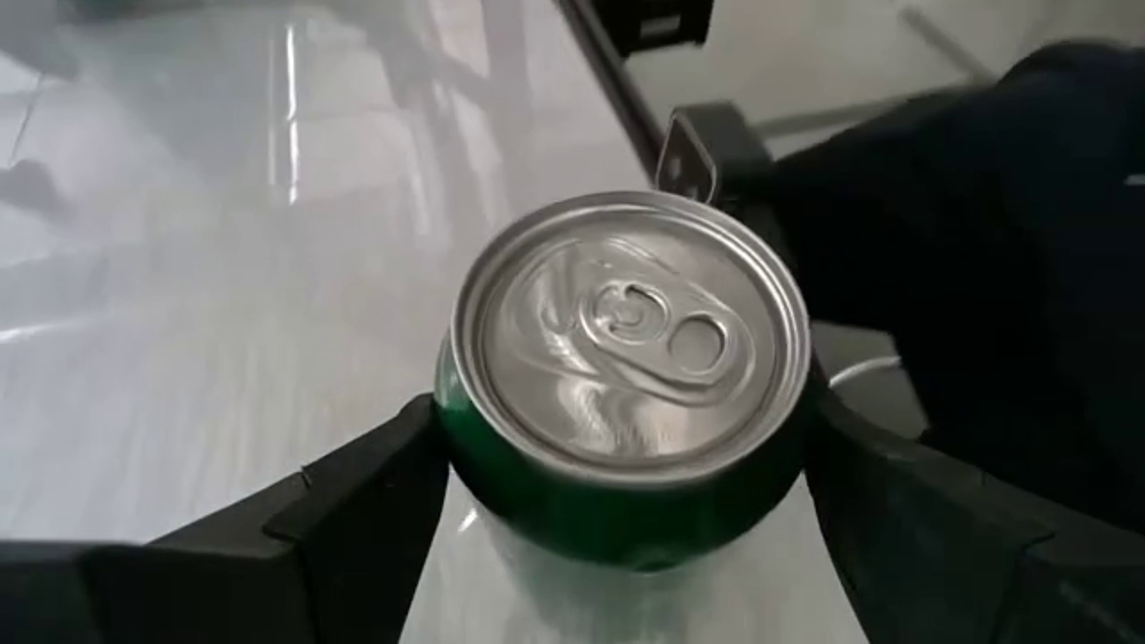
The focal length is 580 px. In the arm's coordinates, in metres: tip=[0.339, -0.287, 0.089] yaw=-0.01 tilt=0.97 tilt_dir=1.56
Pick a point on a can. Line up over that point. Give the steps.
Can: at (625, 358)
Going straight down, the gripper lands at: (630, 428)
Offset right in the image ≈ -0.003 m
Offset up in the image ≈ 0.000 m
Image right, in the arm's axes = (cos(yaw), sin(yaw)) = (cos(-0.01), sin(-0.01)) = (1.000, -0.010)
Image up, in the arm's axes = (-sin(yaw), cos(yaw)) = (0.010, 1.000)
Move = offset right × image right + offset up × image up = -0.003 × (1.000, -0.010) + 0.000 × (0.010, 1.000) = (-0.003, 0.000) m
Target = tip + move = (0.339, -0.287) + (-0.003, 0.000) = (0.336, -0.287) m
Length of the move = √((-0.003)² + 0.000²) = 0.003 m
Already lined up (within 0.02 m)? 0.003 < 0.02, so yes
